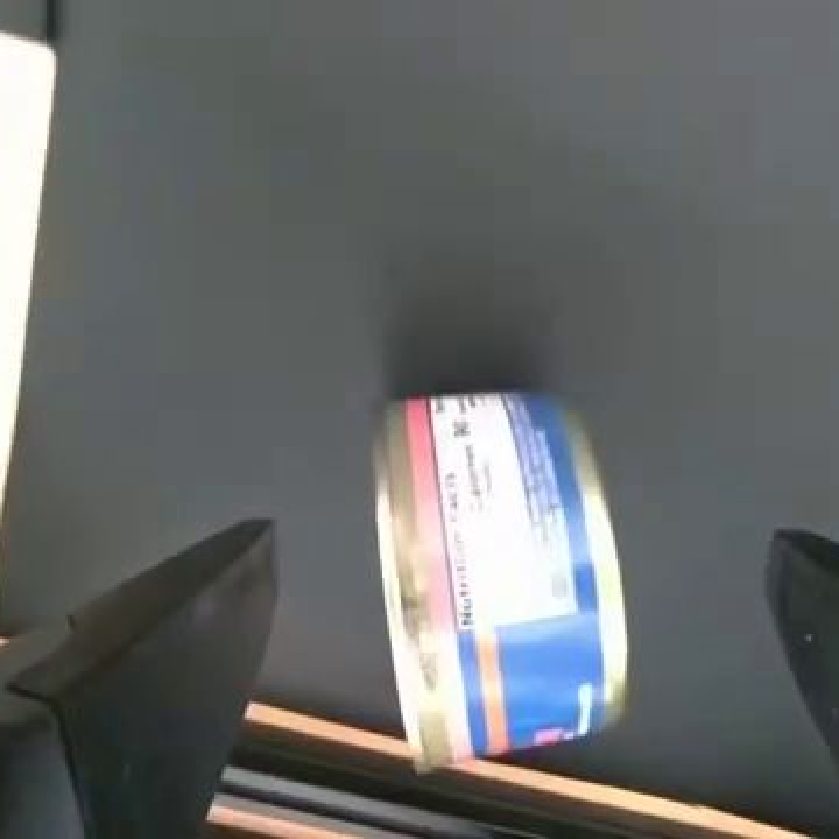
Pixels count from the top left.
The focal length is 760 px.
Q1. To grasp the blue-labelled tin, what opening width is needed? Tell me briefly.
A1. It's about 4.5 cm across.

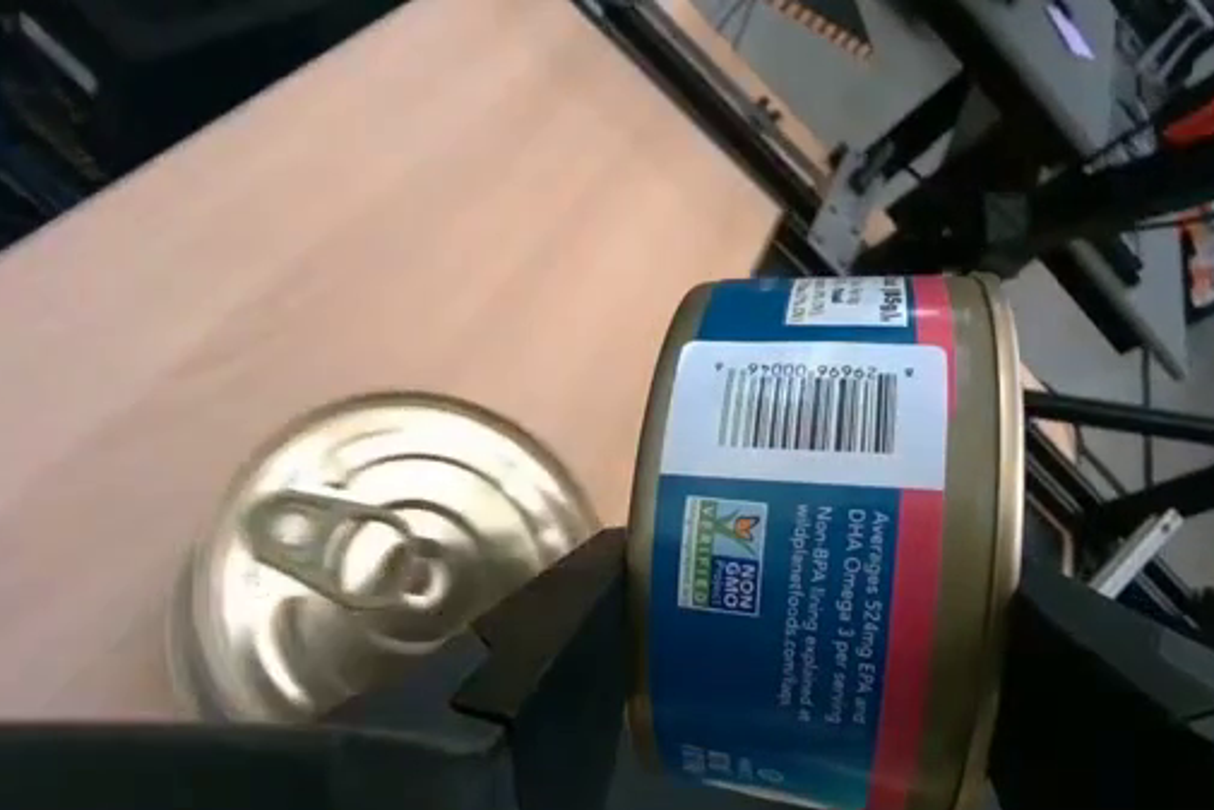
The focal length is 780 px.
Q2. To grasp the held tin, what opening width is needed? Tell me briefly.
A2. It's about 4.3 cm across.

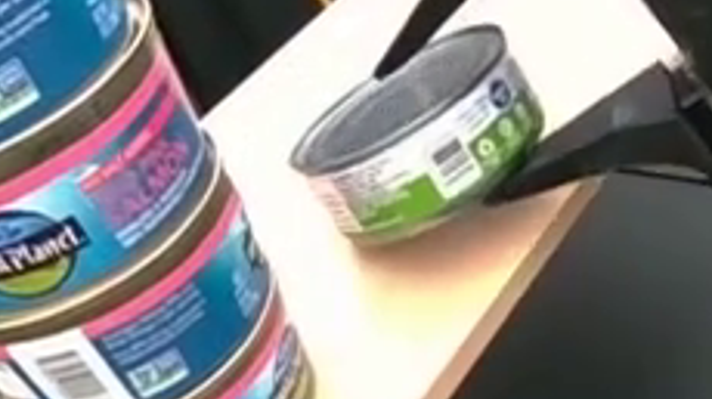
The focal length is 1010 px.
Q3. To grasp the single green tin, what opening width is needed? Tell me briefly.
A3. It's about 7.7 cm across.

